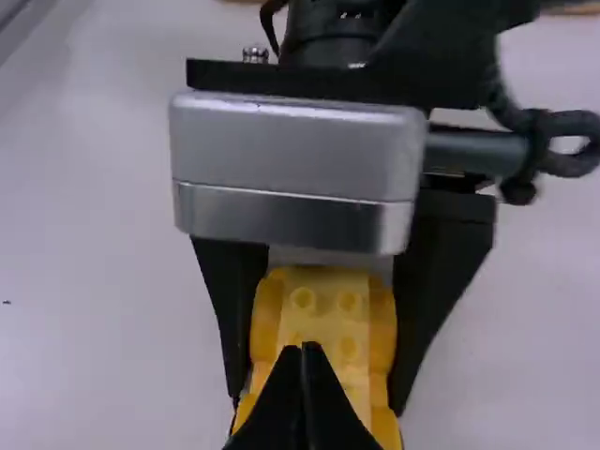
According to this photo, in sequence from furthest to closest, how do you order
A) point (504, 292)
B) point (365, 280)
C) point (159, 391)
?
point (504, 292), point (159, 391), point (365, 280)

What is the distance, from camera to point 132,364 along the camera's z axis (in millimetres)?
162

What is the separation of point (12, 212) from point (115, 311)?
0.096 metres

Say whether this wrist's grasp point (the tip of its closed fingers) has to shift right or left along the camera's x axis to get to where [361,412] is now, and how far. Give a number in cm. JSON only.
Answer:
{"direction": "right", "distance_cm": 1.8}

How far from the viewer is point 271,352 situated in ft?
0.424

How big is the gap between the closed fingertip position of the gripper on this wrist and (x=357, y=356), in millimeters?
33

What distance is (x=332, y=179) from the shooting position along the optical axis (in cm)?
5.5

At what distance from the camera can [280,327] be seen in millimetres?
127

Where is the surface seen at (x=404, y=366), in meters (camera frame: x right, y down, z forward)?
(0.037, 0.048, 0.130)

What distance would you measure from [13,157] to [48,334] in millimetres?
130

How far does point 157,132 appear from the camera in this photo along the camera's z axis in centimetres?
24.3

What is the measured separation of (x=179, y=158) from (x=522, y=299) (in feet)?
0.591

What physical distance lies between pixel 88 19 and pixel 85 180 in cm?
19.5

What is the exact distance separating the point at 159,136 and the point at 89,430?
171 millimetres

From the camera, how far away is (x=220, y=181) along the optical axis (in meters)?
0.057

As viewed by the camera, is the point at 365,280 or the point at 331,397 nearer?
the point at 331,397

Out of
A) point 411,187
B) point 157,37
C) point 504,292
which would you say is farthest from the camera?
point 157,37

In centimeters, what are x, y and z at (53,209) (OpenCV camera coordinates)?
(-14.2, -1.1, 20.9)

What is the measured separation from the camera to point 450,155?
0.203 ft

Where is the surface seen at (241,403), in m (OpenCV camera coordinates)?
(-0.020, 0.059, 0.125)

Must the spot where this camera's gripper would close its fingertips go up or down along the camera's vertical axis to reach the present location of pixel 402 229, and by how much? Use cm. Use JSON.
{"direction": "up", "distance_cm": 3.5}

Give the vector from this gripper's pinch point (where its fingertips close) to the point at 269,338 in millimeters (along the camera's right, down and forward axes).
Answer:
(-12, 4, 34)

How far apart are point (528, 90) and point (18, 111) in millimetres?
364

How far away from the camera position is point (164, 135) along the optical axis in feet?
0.791

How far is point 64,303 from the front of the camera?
7.00 inches

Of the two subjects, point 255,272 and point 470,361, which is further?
point 470,361

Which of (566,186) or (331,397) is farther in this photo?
(566,186)
